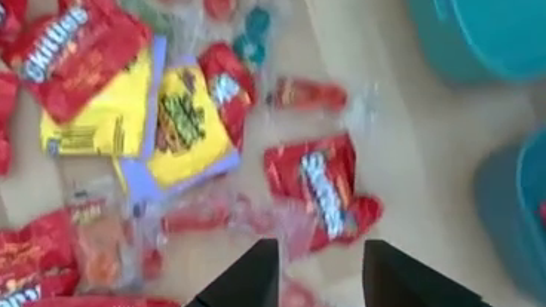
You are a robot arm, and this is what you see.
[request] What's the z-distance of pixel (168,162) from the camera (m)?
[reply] 0.312
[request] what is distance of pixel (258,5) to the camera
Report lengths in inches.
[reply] 13.5
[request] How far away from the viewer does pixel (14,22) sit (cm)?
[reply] 31.5
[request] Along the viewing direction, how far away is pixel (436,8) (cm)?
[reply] 30.0
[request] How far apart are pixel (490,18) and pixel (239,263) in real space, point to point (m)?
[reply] 0.339
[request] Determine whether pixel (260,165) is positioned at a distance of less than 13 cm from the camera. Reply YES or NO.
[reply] NO
